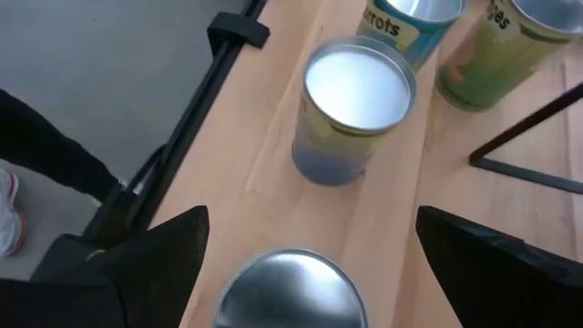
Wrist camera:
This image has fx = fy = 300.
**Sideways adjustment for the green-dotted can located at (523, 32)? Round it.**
right by 16 cm

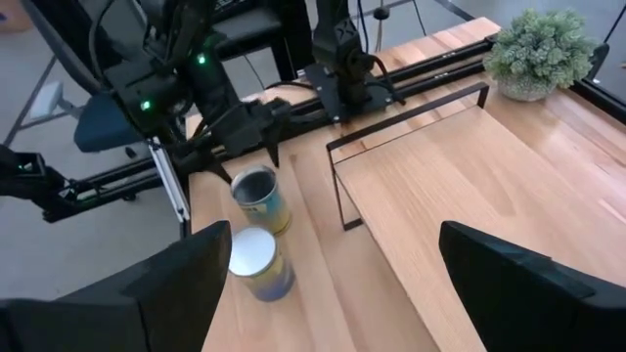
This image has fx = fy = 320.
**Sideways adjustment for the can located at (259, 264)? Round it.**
left by 7 cm

